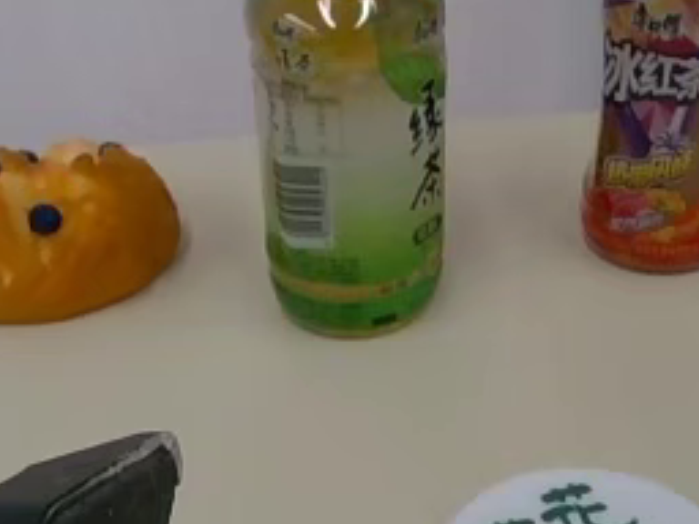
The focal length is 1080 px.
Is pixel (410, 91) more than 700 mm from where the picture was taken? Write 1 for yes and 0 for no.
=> 0
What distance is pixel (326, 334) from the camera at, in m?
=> about 0.386 m
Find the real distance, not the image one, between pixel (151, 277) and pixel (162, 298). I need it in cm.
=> about 1.2 cm
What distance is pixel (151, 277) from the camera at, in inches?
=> about 16.6 in
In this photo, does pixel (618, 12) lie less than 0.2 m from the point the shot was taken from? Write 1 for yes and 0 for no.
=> 0
